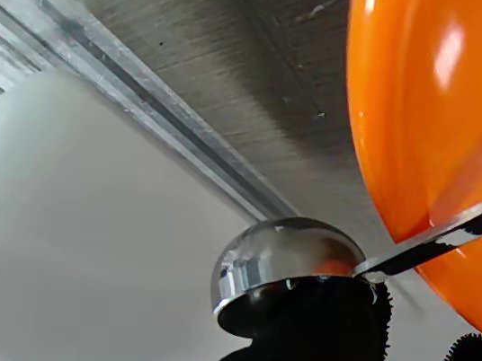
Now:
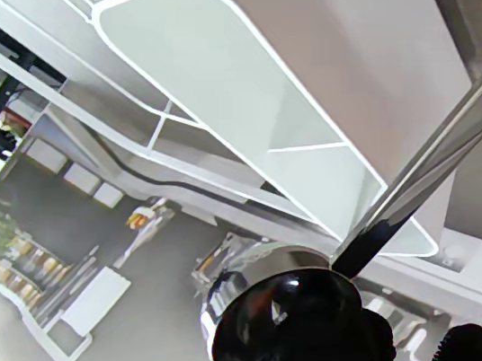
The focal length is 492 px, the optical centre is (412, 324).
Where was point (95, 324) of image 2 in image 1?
out of view
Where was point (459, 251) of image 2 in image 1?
out of view
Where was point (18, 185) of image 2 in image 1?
out of view
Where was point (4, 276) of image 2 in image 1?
out of view
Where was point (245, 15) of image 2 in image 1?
out of view
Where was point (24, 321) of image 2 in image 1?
out of view
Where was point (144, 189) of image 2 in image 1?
out of view
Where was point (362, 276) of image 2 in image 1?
out of view
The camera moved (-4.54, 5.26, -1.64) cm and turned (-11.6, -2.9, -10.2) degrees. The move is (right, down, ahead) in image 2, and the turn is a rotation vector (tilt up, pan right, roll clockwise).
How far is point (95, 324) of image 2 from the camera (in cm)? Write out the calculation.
In image 1: out of view, so can't triangulate
Estimated depth ≈ 67.1 cm
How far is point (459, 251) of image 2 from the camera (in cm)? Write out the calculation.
In image 1: out of view, so can't triangulate
Estimated depth ≈ 52.5 cm
